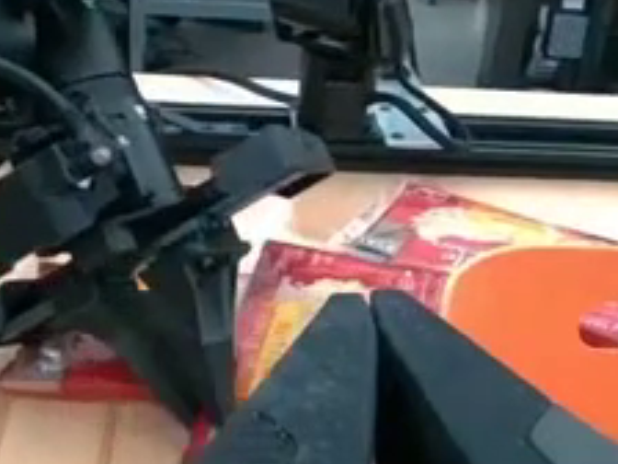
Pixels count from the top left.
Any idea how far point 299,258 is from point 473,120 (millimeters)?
Approx. 236 millimeters.
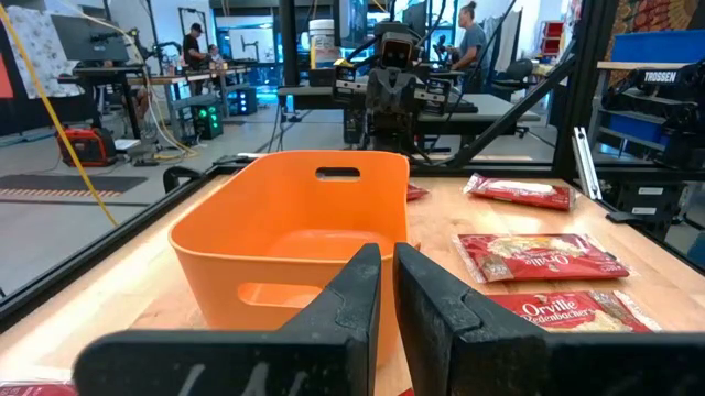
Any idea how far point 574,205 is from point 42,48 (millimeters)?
Approx. 5048 millimeters.
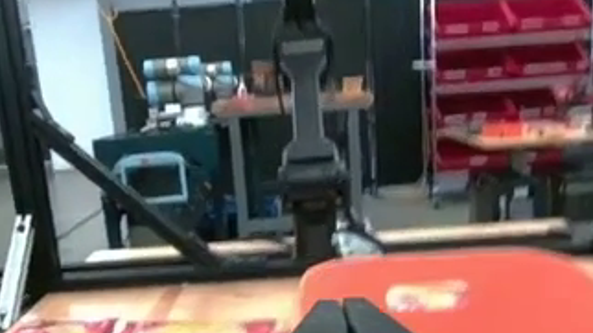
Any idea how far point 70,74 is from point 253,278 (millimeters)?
Approx. 3828 millimeters.
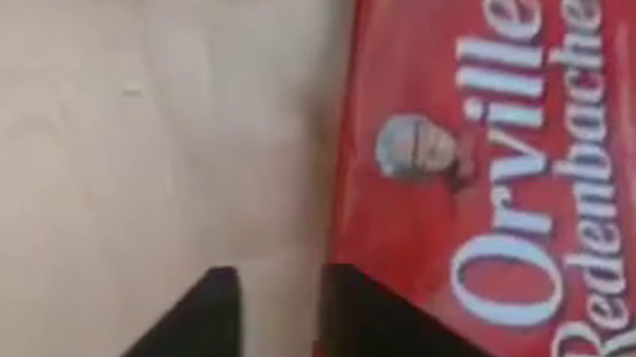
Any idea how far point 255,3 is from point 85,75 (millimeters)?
Approx. 31 millimeters.
